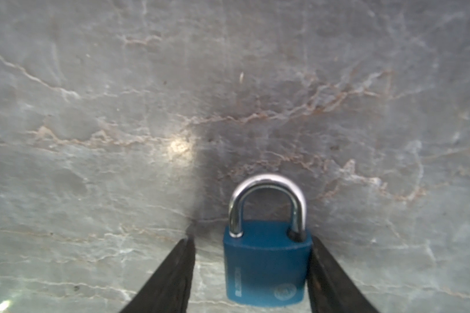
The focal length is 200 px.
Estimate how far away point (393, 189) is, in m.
0.084
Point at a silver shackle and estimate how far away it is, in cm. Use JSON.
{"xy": [267, 181], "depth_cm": 8.2}
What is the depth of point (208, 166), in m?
0.083
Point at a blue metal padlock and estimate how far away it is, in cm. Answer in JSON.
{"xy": [267, 248], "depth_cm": 7.8}
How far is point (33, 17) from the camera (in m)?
0.066
